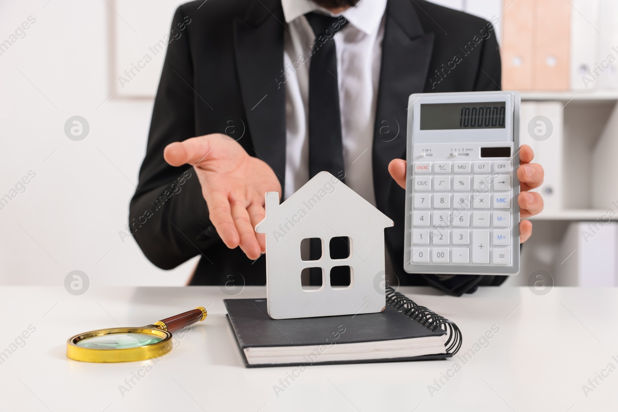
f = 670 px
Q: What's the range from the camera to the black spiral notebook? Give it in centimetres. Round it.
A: 58
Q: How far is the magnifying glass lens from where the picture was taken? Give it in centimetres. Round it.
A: 59
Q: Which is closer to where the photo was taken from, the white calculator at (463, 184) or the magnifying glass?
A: magnifying glass
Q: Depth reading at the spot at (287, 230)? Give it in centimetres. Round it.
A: 65
